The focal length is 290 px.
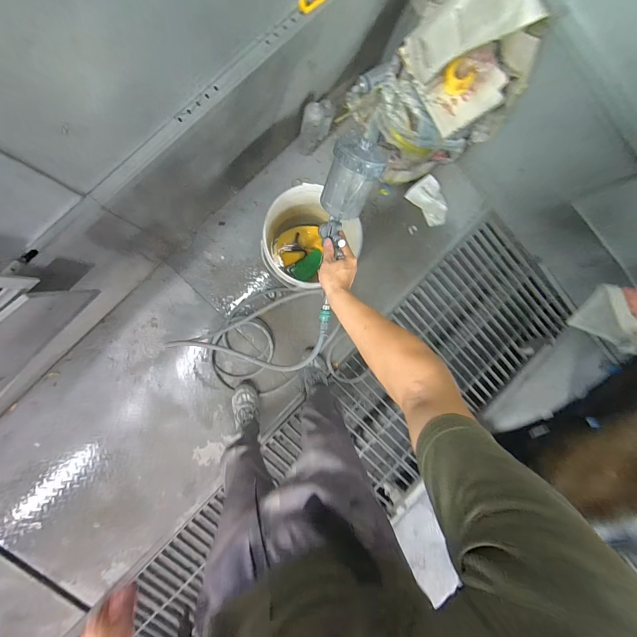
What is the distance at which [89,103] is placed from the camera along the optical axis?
44.9 cm

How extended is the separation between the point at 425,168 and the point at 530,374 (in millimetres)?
1069

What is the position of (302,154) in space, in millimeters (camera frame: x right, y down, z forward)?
(-66, -671, 1182)

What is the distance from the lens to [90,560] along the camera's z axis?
1.075 meters

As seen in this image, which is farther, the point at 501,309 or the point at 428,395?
the point at 501,309

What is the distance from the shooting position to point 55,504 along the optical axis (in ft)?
3.486

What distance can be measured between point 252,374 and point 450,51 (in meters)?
1.187

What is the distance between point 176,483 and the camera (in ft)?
3.776

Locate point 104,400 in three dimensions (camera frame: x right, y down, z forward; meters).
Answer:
(-0.832, 0.320, 1.125)

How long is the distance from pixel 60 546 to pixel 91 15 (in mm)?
1551

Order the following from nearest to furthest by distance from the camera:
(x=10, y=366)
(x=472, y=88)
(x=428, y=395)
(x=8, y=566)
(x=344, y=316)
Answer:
(x=428, y=395)
(x=344, y=316)
(x=10, y=366)
(x=472, y=88)
(x=8, y=566)

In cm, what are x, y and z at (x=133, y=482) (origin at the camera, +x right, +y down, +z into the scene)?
(-71.3, 63.1, 111.6)

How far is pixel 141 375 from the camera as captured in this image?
111.3 centimetres

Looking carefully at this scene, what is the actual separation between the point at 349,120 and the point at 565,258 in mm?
1068

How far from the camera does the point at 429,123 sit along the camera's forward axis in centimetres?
87.5

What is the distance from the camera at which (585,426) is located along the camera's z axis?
0.634 m

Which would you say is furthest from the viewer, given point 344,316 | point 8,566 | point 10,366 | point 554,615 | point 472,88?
point 8,566

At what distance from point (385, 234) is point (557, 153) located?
2.071ft

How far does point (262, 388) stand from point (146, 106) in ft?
3.198

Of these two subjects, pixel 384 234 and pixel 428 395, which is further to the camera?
pixel 384 234

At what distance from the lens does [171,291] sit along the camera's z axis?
1123 mm

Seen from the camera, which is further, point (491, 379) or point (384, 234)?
point (491, 379)

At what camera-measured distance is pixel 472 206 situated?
1.341 meters
